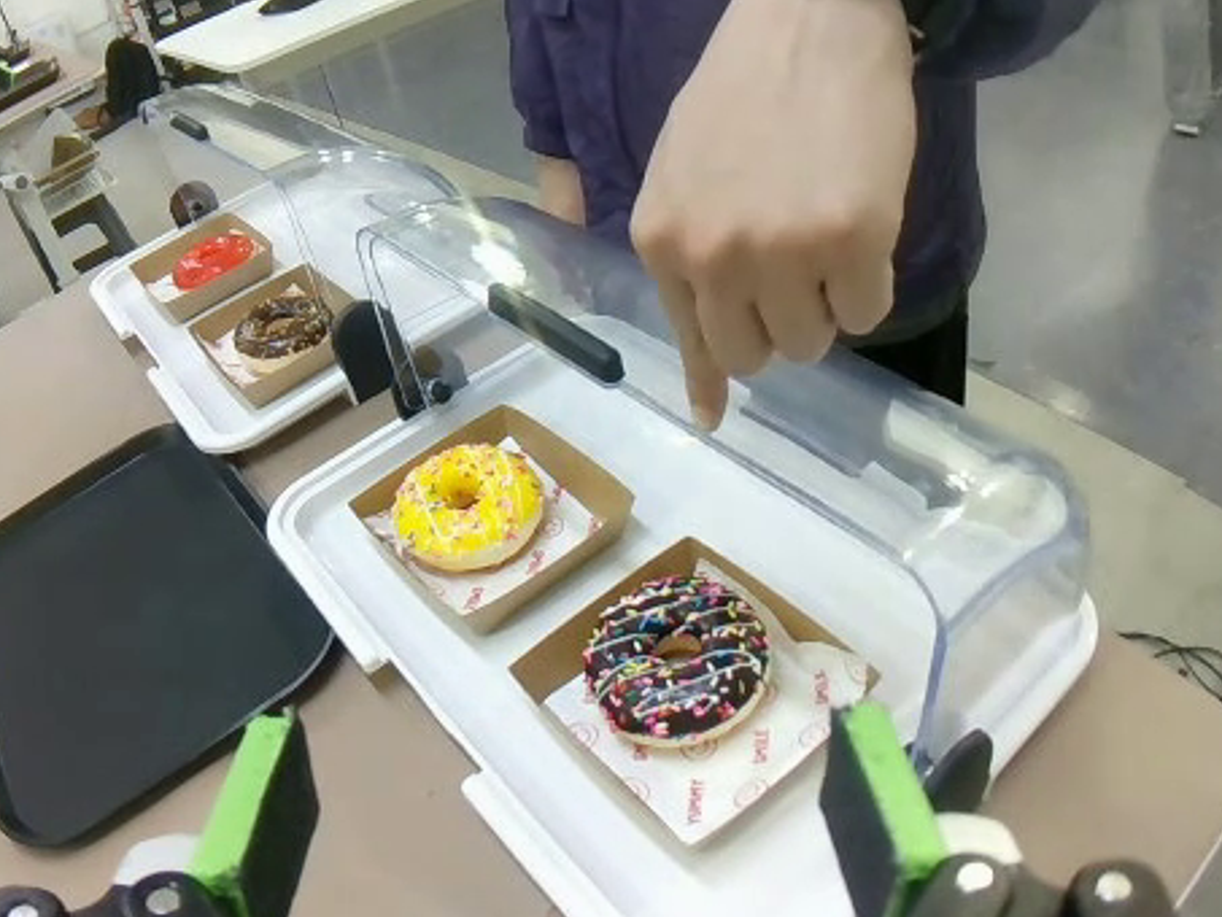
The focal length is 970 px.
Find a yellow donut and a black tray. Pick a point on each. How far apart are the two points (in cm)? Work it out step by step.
Yellow donut: at (465, 511), depth ≈ 58.3 cm
Black tray: at (125, 618), depth ≈ 62.9 cm
Offset in the image plane ≈ 25.6 cm
Depth offset = 62.9 − 58.3 = 4.6 cm
Total distance = √(offset in the image plane² + depth offset²) = √(25.6² + 4.6²) = 26.0 cm
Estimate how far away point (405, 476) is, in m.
0.64
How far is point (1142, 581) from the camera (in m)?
1.21
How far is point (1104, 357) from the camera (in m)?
1.63
